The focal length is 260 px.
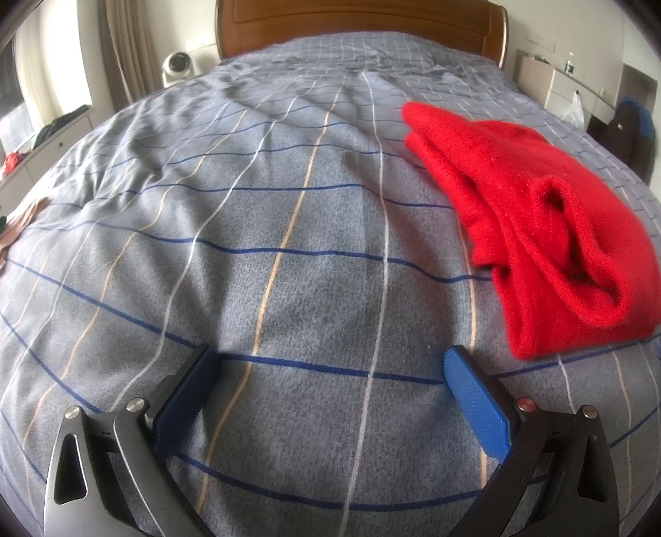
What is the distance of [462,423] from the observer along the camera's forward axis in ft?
0.240

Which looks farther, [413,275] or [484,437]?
[413,275]

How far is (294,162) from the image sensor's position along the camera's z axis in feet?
0.563

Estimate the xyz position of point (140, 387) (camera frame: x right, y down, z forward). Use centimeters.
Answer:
(-7.2, 4.4, 7.3)

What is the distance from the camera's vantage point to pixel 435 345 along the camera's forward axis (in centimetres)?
9.0

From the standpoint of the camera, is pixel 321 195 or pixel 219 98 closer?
pixel 321 195

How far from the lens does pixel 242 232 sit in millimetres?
128

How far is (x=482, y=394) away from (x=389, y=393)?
0.101 feet

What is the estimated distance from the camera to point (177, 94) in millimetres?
453

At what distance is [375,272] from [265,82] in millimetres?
539

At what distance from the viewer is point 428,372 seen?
85 millimetres

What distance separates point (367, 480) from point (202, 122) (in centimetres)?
35.5

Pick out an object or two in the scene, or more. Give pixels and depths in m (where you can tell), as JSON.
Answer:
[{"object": "red fleecy garment", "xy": [543, 228]}, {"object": "wooden headboard", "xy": [358, 19]}, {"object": "grey checked bedspread", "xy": [268, 256], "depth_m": 0.117}, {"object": "white cabinet", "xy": [559, 82]}]

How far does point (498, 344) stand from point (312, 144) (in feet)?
0.589

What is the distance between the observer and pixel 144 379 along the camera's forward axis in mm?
76

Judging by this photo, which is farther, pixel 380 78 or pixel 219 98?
pixel 380 78

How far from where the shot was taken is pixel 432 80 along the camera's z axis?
1.797ft

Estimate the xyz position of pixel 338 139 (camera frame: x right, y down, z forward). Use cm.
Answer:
(0.6, -10.3, 19.4)
